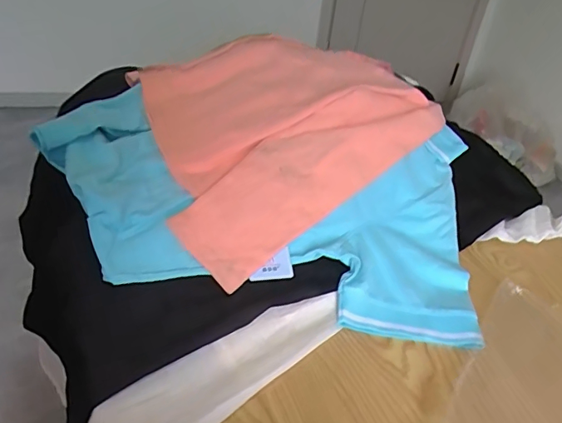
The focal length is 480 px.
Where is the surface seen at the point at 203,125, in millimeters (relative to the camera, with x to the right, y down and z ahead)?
(-96, -107, 591)

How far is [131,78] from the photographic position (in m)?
0.66

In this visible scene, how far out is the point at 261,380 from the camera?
1.327 ft

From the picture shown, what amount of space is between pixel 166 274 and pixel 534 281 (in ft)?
1.38

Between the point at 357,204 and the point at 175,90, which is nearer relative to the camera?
the point at 357,204

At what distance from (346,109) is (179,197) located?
25.6 centimetres

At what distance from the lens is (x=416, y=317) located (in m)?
0.48

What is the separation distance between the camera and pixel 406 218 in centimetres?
58.0

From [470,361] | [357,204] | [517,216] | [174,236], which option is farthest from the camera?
[517,216]

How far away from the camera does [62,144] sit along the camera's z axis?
515 millimetres

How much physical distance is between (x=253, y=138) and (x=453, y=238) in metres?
0.28

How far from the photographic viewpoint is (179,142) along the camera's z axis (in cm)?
57.2

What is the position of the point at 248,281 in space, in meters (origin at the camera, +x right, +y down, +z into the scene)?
(-0.032, 0.071, 0.484)

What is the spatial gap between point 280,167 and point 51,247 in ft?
1.05

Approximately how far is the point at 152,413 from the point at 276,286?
16.7cm

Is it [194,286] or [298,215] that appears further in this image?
[298,215]

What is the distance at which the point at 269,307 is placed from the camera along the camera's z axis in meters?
0.46

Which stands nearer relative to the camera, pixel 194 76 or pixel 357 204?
pixel 357 204

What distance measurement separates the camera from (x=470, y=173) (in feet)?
2.19

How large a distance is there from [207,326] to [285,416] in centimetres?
10.6

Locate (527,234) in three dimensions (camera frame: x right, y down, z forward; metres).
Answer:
(0.318, 0.030, 0.615)

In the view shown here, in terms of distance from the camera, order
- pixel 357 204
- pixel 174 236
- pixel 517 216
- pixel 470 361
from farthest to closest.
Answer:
1. pixel 517 216
2. pixel 357 204
3. pixel 174 236
4. pixel 470 361

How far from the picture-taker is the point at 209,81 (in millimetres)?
697
